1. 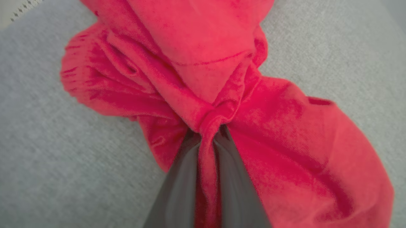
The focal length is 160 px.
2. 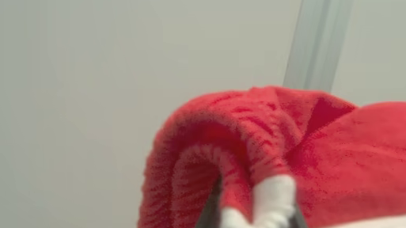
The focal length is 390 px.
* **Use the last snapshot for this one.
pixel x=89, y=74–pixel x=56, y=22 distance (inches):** 2
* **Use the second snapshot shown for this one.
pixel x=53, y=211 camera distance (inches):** 14
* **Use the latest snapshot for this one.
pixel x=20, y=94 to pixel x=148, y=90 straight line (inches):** 4
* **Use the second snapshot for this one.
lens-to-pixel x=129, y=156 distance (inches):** 15
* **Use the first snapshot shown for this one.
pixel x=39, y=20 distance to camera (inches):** 3
